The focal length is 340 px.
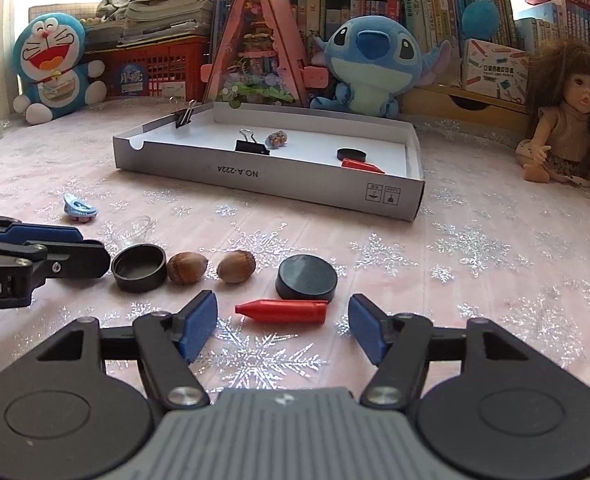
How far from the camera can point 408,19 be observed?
0.492m

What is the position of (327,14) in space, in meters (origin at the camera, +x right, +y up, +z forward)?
(0.064, 0.418, 0.534)

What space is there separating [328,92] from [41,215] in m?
0.442

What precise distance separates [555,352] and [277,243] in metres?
0.190

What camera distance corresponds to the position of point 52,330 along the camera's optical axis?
14.0 centimetres

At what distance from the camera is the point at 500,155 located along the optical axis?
1.507ft

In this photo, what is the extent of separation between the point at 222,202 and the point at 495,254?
0.219 meters

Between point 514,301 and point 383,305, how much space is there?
9.2cm

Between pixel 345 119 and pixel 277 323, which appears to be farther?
pixel 345 119

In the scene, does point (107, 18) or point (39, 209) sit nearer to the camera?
point (39, 209)

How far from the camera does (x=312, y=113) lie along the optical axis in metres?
0.458

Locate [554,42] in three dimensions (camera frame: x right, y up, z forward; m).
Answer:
(0.383, 0.276, 0.322)

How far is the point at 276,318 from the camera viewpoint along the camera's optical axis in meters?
0.163

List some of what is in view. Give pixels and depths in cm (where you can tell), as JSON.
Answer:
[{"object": "doll", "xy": [574, 126]}, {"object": "red crayon", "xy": [283, 312], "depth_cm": 16.2}, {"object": "black puck", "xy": [306, 278], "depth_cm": 18.3}]

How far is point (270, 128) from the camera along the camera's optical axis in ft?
1.556

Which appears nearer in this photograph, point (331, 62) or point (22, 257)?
point (22, 257)

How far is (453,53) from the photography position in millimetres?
488

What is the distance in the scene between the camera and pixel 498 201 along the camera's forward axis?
0.308 m
